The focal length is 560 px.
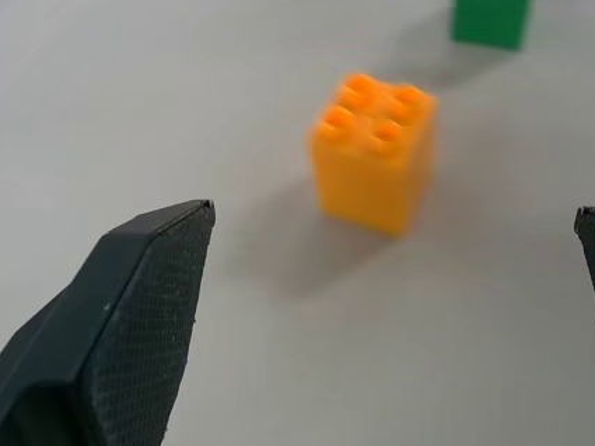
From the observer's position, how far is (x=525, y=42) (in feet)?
0.751

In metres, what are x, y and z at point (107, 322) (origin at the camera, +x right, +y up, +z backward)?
(-0.021, -0.011, -0.064)

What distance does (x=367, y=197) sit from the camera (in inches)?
6.81

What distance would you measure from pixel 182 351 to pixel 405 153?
0.094 metres

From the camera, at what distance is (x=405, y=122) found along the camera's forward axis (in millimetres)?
164

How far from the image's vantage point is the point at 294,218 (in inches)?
7.60

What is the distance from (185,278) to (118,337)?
24 mm

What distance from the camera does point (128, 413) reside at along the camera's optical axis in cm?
7.0

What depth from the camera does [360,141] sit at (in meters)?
0.164

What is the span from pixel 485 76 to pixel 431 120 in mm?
70

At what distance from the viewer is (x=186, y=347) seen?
9.1 cm

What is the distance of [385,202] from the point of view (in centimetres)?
17.0

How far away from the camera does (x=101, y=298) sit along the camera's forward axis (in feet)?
0.219

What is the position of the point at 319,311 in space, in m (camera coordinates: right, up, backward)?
(0.007, -0.027, -0.171)

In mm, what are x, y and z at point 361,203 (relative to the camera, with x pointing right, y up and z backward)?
(21, 6, -177)

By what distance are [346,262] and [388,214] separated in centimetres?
2.1
